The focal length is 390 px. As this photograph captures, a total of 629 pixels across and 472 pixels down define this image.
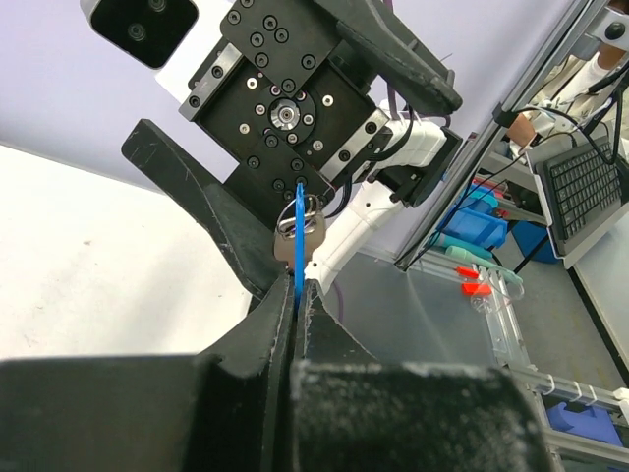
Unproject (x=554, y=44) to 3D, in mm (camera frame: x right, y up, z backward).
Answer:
(361, 291, -568)

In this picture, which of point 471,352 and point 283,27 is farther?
point 471,352

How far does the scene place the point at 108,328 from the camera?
0.60 metres

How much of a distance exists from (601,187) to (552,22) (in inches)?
11.87

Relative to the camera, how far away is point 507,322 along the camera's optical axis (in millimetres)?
887

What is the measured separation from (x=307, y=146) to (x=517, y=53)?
0.57 m

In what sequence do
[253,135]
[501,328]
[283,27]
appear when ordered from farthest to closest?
[501,328] > [253,135] > [283,27]

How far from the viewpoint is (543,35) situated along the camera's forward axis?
1.909ft

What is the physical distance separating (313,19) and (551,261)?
285.3cm

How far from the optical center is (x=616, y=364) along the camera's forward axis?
209.0cm

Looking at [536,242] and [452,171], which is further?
[536,242]

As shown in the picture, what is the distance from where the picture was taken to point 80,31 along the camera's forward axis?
2.206 ft

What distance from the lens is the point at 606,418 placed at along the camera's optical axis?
0.78 meters

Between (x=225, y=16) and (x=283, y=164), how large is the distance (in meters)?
0.08

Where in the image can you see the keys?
(307, 228)

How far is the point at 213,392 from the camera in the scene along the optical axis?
0.135ft

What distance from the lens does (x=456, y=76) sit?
649 mm

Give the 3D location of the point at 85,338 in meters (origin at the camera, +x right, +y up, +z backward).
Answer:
(-0.346, -0.150, -0.585)

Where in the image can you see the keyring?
(298, 258)
